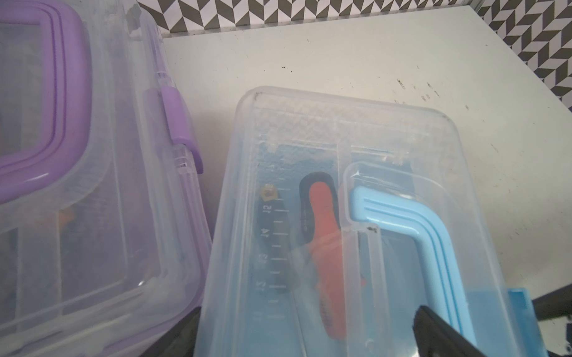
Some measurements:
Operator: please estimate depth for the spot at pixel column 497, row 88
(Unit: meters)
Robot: 0.386
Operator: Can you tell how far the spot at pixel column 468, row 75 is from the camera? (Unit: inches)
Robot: 15.4
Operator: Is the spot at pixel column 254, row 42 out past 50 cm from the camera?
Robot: No.
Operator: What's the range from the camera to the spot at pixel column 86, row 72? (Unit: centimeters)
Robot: 13.1
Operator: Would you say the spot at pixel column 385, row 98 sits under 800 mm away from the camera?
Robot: Yes.
